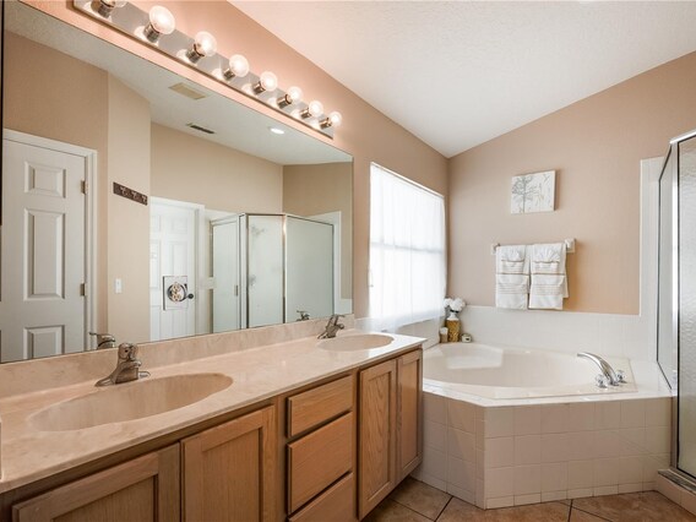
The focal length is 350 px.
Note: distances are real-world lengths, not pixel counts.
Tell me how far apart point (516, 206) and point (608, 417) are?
1845mm

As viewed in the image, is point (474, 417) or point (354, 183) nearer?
point (474, 417)

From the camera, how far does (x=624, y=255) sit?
262 cm

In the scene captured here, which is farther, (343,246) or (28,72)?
(343,246)

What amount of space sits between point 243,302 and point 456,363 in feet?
7.07

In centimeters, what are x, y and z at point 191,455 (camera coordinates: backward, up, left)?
(-89, -48, 38)

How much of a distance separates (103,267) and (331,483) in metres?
1.12

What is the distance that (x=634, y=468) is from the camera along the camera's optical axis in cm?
187

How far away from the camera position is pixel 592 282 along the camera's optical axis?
2.76 metres

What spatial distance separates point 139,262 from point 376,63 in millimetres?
1693

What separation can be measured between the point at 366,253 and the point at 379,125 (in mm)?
964

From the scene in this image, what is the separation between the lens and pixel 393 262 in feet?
8.78

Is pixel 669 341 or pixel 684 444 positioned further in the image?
pixel 669 341

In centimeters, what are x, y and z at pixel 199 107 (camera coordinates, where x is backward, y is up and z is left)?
(-149, 64, 62)

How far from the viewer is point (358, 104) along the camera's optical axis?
2395mm

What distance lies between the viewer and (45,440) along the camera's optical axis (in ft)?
2.53

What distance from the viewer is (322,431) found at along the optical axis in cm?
129

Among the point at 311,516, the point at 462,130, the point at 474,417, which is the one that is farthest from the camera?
the point at 462,130

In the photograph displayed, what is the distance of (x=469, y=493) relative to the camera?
1.82 meters

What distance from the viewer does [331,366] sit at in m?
1.38

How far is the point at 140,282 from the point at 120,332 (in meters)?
0.18

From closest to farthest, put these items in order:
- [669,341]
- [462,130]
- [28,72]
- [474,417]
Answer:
[28,72], [474,417], [669,341], [462,130]

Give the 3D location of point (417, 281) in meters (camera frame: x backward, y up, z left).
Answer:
(-2.97, -0.17, -0.60)
